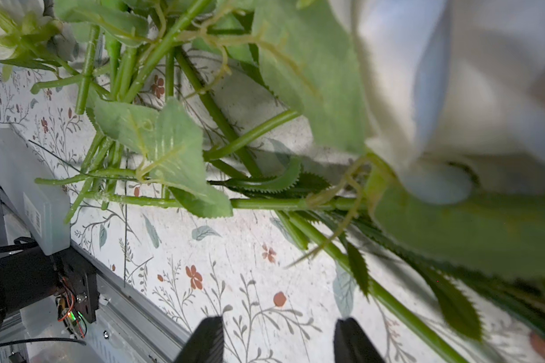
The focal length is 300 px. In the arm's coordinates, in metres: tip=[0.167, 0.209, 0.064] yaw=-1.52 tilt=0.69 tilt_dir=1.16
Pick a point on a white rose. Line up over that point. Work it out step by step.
White rose: at (6, 29)
Where the gripper would land: (344, 271)
Offset right in the picture ≈ -0.309 m
Offset up in the picture ≈ 0.128 m
Picture right, in the arm's axes = (cos(yaw), sin(yaw)) = (cos(-1.52), sin(-1.52)) = (0.051, -0.999)
Picture up, in the arm's axes = (-sin(yaw), cos(yaw)) = (0.999, 0.051)
Move = offset right × picture right + offset up × picture up = -0.309 × (0.051, -0.999) + 0.128 × (0.999, 0.051) = (0.112, 0.315) m
Target = tip + move = (0.167, 0.209) + (0.112, 0.315) = (0.279, 0.524) m
Distance to move = √(0.112² + 0.315²) = 0.334 m
Lined up before the move (within 0.02 m)? 0.334 ≥ 0.02, so no
